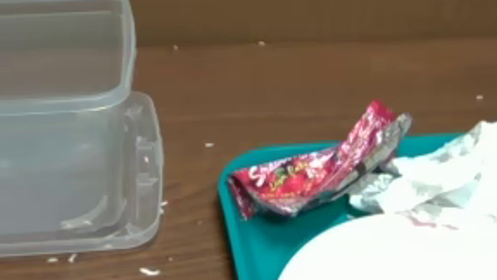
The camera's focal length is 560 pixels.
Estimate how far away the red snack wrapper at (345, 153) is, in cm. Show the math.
Real span ≈ 13.4 cm
Edges: (238, 208), (409, 122)
Span in pixels = √((409 - 238)² + (208 - 122)²) = 191 px
Depth = focal length × real span / span in pixels = 560 × 13.4 / 191 = 39.3 cm
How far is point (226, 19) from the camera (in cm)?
60.8
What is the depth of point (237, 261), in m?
0.322
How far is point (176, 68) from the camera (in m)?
0.566
